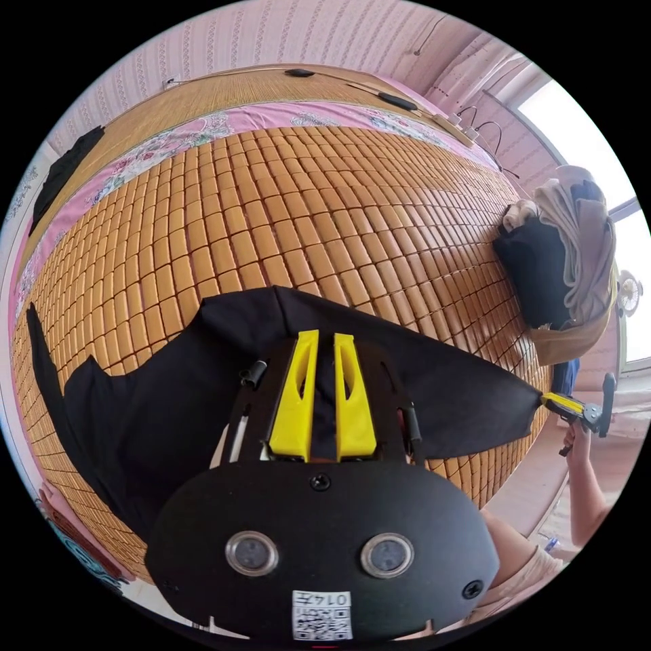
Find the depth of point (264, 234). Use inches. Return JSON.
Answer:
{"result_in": 7}
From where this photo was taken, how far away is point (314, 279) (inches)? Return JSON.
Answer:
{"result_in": 7}
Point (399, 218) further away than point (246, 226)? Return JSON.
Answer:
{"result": true}
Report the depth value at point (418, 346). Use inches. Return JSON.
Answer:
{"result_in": 8}
